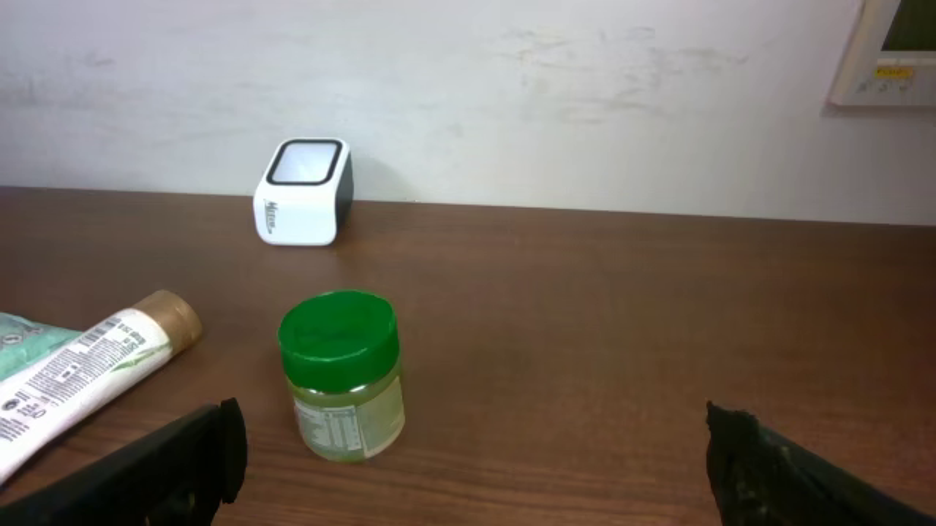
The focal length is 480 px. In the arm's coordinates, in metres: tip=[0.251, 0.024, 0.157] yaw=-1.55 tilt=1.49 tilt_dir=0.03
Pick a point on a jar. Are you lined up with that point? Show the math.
Jar: at (341, 376)
Spot straight below the gripper: below the image
Offset right in the image ≈ -0.066 m
Offset up in the image ≈ 0.120 m
Image right, in the arm's axes = (cos(yaw), sin(yaw)) = (cos(-1.55), sin(-1.55)) = (0.021, -1.000)
Image up, in the arm's axes = (-sin(yaw), cos(yaw)) = (1.000, 0.021)
Move = offset right × image right + offset up × image up = -0.066 × (0.021, -1.000) + 0.120 × (1.000, 0.021) = (0.119, 0.069) m
Target = tip + move = (0.251, 0.024) + (0.119, 0.069) = (0.370, 0.093) m
Distance to move = √(0.119² + 0.069²) = 0.138 m
Lined up (within 0.02 m)? 0.138 ≥ 0.02, so no
